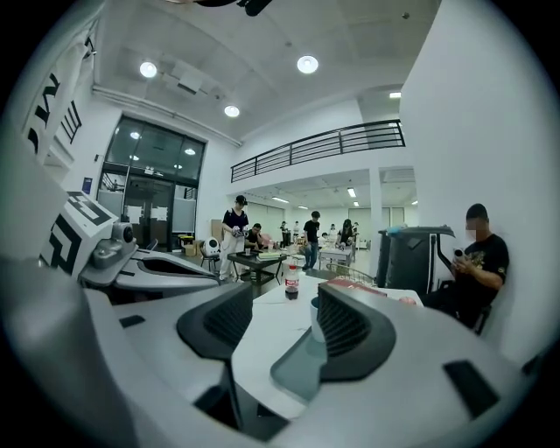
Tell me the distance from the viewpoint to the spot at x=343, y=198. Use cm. ~539.5 cm
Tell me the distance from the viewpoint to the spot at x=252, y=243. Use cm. ~302.8 cm
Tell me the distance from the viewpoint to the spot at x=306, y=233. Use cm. ~344.4 cm
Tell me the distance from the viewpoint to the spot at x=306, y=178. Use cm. ~340.3 cm
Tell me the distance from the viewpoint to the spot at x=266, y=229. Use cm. ~674.1 cm
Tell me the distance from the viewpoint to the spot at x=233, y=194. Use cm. ~558.6 cm
